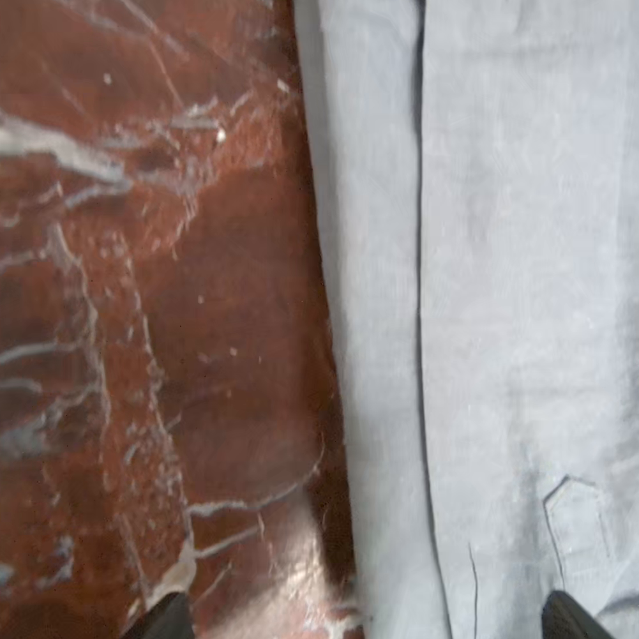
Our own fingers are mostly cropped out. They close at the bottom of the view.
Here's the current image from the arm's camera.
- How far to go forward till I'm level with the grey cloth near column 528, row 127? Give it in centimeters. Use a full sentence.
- The along-axis distance from the fingertips to the grey cloth near column 528, row 127 works out to 11.3 cm.
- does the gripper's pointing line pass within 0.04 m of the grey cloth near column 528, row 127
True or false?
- False
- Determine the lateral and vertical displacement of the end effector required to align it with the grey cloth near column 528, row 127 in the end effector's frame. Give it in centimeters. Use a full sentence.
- The alignment correction needed for the grey cloth near column 528, row 127 in the gripper's frame is 6.0 cm right and 9.2 cm up.
